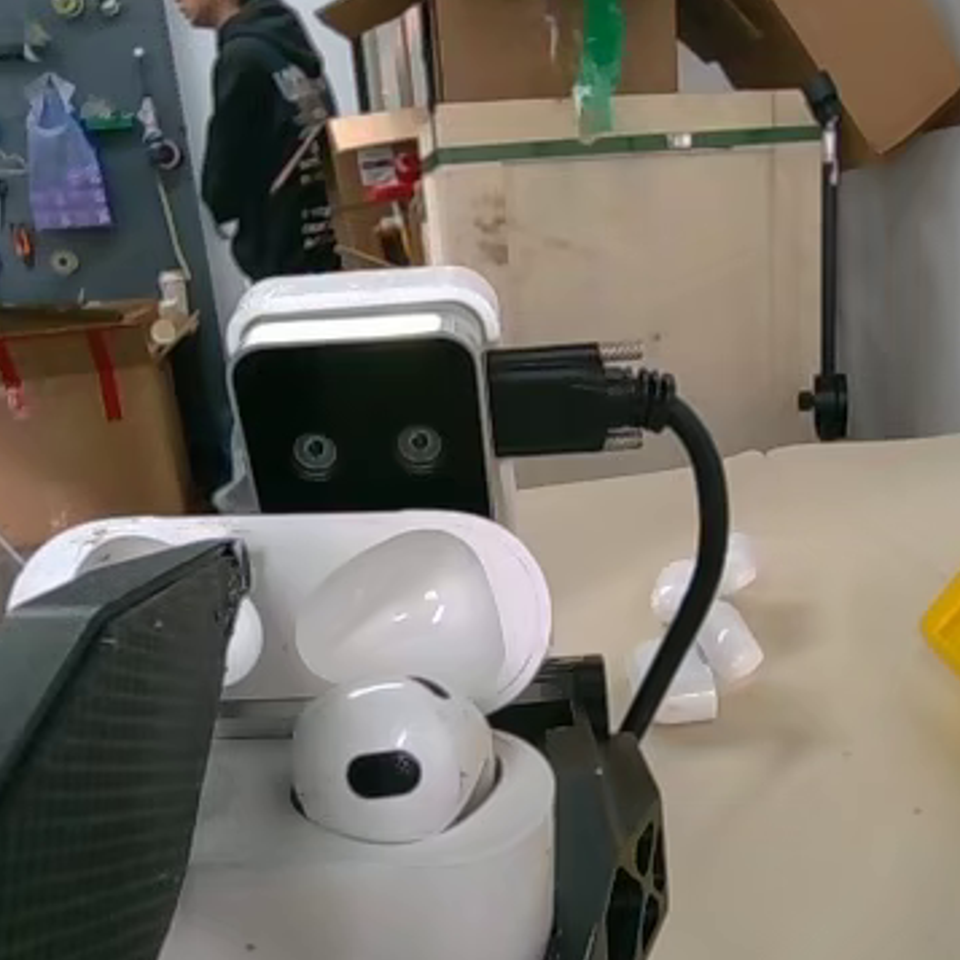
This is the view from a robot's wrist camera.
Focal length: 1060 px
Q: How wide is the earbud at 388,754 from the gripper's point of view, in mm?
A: 22 millimetres.
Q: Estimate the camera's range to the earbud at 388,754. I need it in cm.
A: 10.8 centimetres.
